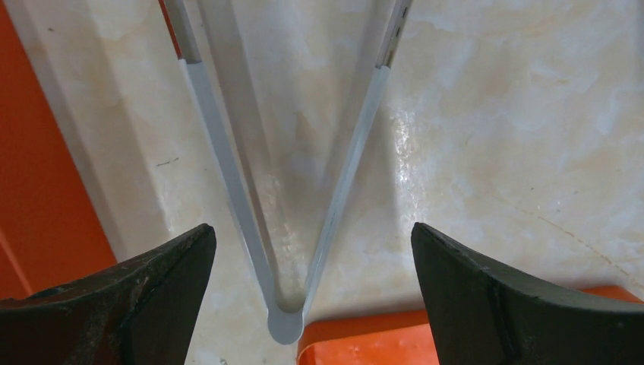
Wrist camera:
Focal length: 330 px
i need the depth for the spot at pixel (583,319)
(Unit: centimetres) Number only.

5.3

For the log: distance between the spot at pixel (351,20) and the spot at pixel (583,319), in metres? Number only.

0.143

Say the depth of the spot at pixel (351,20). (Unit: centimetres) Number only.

15.2

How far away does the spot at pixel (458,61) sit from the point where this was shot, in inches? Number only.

6.2

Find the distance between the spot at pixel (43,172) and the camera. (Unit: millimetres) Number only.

150

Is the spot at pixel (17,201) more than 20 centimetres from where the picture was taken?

no

